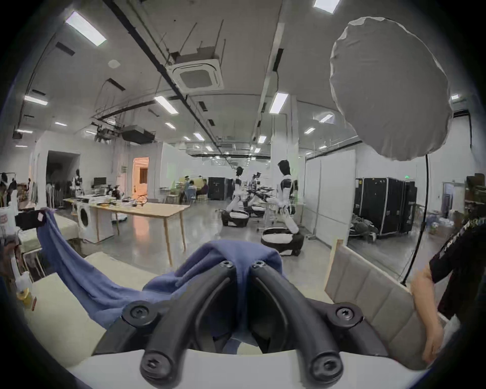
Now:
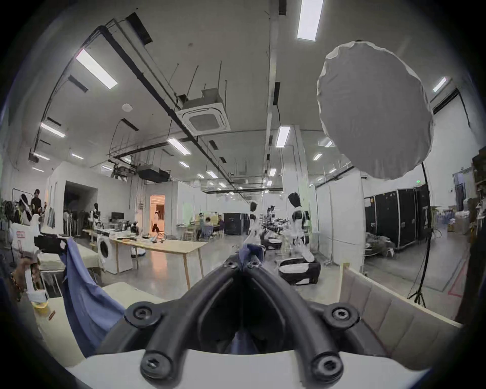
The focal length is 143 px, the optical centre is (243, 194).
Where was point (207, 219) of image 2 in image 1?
[191, 182]
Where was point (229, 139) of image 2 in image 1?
[221, 101]
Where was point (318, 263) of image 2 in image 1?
[302, 236]
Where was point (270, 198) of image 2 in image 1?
[256, 166]
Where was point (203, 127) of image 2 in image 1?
[194, 85]
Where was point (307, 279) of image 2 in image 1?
[290, 251]
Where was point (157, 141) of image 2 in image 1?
[144, 99]
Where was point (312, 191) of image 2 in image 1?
[301, 163]
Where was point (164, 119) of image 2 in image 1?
[153, 76]
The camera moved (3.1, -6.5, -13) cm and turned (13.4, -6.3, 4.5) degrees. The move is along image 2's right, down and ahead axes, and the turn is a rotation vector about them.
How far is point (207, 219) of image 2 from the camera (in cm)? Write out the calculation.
In image 1: (191, 182)
Lens distortion: small
Corrected for the turn = (191, 182) rotated by (-13.4, 6.3, -4.5) degrees = (208, 219)
Disparity in x = 208 − 207 = 1 px, too small to triangulate
Depth ≈ 658.2 cm
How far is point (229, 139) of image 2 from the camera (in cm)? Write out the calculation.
In image 1: (221, 101)
Lens distortion: too large to triangulate
Depth ≈ 707.9 cm
